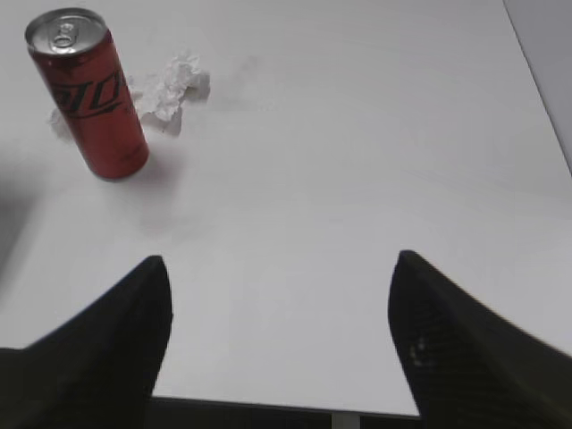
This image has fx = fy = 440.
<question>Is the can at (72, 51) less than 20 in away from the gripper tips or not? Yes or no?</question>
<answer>yes</answer>
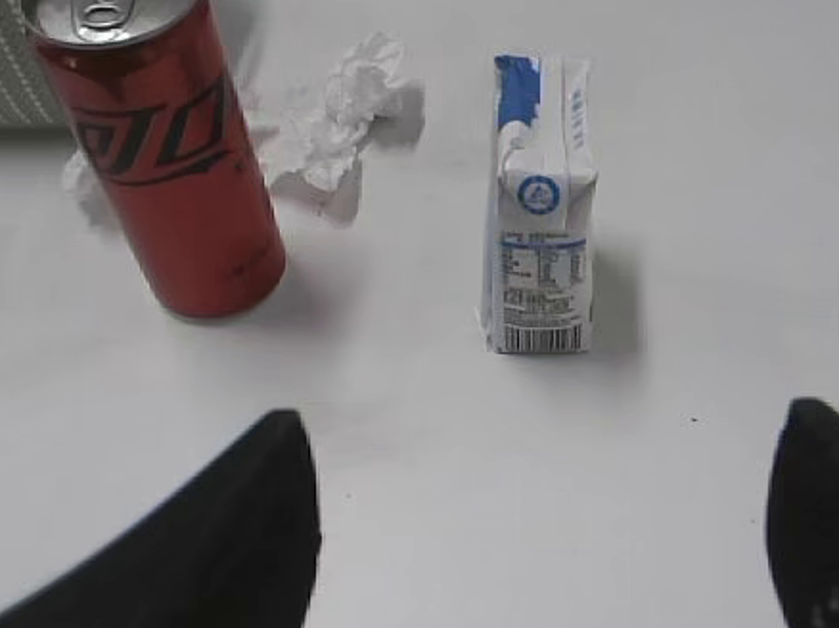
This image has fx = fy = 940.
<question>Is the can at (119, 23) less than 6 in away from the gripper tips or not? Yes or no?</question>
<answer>no</answer>
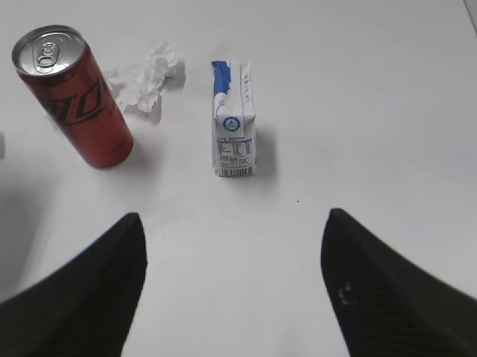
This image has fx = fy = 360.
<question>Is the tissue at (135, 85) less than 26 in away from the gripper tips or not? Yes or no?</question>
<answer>yes</answer>
